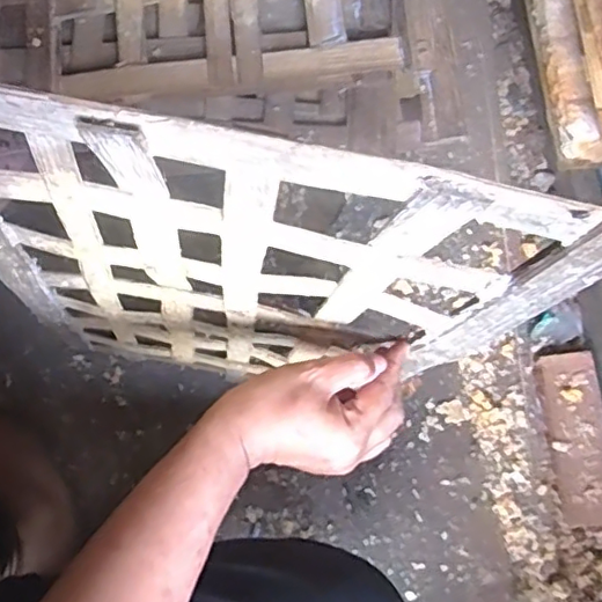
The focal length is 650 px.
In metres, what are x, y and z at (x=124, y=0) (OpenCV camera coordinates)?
(-0.148, -0.253, 0.515)

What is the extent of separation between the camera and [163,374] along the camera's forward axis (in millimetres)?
738

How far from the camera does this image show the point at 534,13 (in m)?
0.69

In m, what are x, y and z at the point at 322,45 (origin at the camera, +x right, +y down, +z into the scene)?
(0.017, -0.203, 0.507)

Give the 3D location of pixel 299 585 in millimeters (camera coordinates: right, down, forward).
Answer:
(-4, 202, 497)

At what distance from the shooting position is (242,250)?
1.191 ft

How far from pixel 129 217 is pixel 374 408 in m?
0.20

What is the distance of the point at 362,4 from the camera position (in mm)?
532

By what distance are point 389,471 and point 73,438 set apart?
0.35 m

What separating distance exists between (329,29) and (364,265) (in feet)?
0.82

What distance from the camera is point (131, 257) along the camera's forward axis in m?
0.40

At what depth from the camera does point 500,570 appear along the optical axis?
0.74 meters

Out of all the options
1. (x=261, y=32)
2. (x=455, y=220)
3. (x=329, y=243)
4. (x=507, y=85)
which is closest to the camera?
(x=455, y=220)

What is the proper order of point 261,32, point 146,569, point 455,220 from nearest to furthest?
point 455,220
point 146,569
point 261,32

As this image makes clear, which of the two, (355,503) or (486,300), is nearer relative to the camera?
(486,300)

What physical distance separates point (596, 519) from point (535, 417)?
0.11 metres

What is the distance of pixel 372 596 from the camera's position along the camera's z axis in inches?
20.02

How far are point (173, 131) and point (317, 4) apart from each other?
1.070 feet

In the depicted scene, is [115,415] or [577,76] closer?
[577,76]

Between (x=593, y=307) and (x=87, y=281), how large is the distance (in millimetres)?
582

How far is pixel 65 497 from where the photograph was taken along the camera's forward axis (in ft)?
2.27

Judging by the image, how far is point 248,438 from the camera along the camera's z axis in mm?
422

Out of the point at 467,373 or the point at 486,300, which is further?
the point at 467,373
